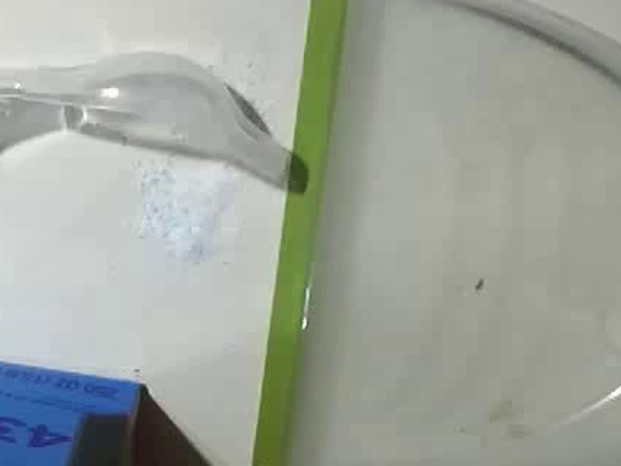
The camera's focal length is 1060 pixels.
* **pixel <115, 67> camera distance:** 39.9 centimetres
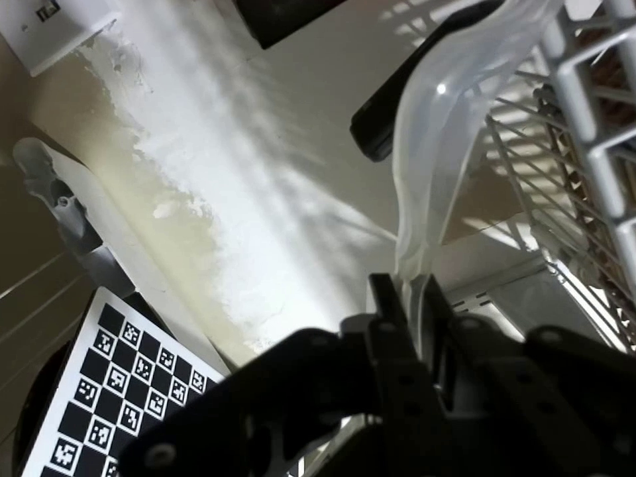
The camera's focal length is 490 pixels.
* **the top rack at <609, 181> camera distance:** 14.0 centimetres
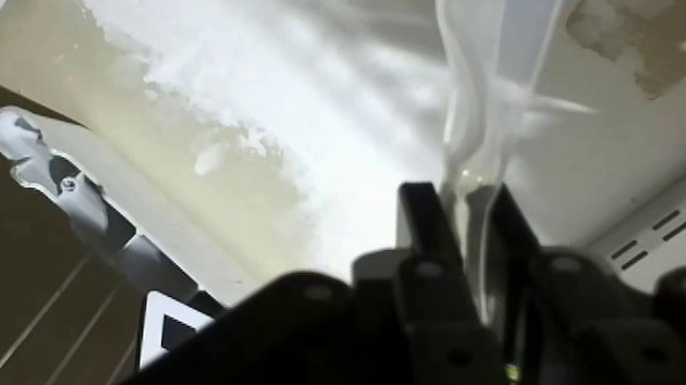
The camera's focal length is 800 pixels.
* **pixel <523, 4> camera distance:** 15.2 centimetres
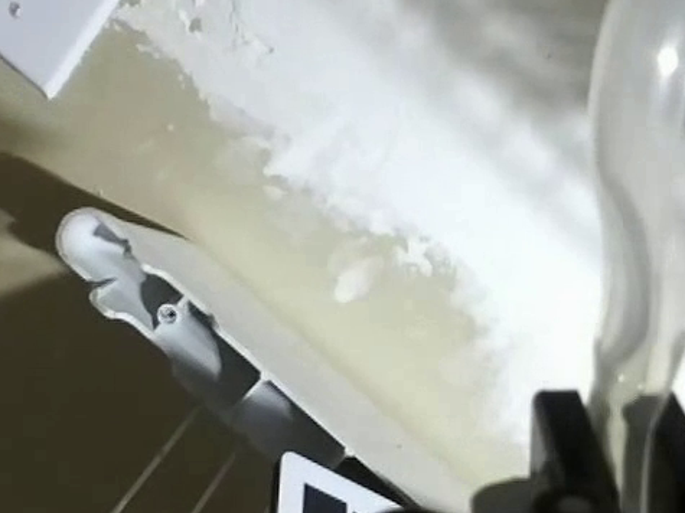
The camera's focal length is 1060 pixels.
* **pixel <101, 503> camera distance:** 62.2 centimetres
